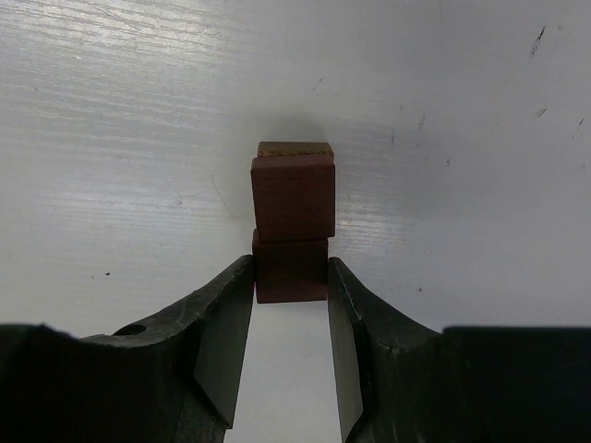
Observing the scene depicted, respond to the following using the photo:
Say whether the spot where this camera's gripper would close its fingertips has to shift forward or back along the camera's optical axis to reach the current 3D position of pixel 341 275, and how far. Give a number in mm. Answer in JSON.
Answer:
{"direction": "back", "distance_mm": 31}

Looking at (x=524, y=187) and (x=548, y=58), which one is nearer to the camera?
(x=548, y=58)

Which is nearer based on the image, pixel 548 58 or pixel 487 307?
pixel 548 58

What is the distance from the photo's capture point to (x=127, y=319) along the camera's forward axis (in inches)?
7.39

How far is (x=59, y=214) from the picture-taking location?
0.521 feet

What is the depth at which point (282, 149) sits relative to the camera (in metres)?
0.14

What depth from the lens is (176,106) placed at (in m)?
0.14

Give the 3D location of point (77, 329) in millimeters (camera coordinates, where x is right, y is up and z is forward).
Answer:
(-119, -59, 189)

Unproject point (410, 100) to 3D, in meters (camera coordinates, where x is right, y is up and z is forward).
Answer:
(0.043, 0.048, 0.147)

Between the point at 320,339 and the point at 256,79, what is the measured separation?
13.9cm

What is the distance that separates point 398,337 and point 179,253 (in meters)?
0.13

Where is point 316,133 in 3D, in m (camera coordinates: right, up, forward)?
(0.005, 0.035, 0.150)

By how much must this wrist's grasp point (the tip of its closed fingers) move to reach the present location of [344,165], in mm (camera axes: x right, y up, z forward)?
(24, 42, 8)

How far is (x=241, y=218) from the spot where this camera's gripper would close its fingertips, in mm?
34

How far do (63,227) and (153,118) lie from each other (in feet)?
0.22

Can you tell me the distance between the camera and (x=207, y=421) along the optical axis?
8.2 centimetres

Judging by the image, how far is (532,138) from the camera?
15.7 cm

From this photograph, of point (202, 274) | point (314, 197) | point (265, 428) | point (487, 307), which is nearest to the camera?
point (314, 197)

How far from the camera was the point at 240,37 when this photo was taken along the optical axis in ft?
0.43

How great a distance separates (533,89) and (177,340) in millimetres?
162

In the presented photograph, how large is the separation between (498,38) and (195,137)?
0.12 m

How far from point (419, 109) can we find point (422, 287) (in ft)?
0.30

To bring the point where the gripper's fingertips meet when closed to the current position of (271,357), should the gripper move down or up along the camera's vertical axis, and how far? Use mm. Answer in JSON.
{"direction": "down", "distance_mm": 60}

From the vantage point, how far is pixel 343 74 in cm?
14.0

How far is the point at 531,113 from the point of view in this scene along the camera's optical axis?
15.2cm

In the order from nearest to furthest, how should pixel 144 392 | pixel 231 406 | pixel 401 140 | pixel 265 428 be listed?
1. pixel 144 392
2. pixel 231 406
3. pixel 401 140
4. pixel 265 428

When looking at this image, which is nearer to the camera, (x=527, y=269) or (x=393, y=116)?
(x=393, y=116)
